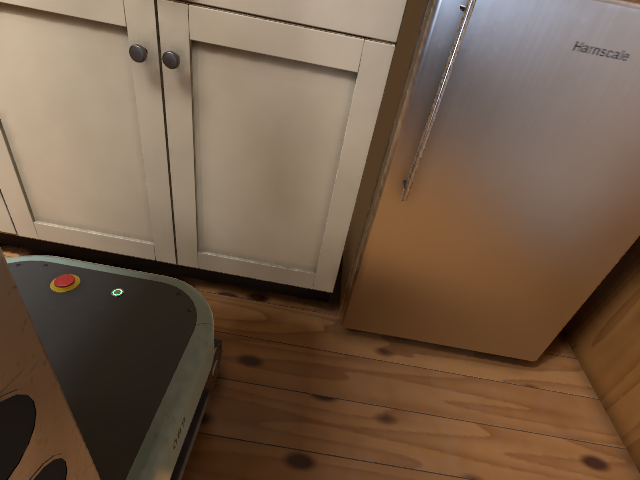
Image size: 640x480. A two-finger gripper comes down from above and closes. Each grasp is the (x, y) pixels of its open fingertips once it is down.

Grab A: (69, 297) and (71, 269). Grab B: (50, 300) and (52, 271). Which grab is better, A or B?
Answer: A

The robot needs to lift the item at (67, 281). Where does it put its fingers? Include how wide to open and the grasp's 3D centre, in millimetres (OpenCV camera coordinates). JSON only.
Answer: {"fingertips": [[46, 288], [82, 278]], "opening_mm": 58, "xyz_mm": [-476, 81, 706]}

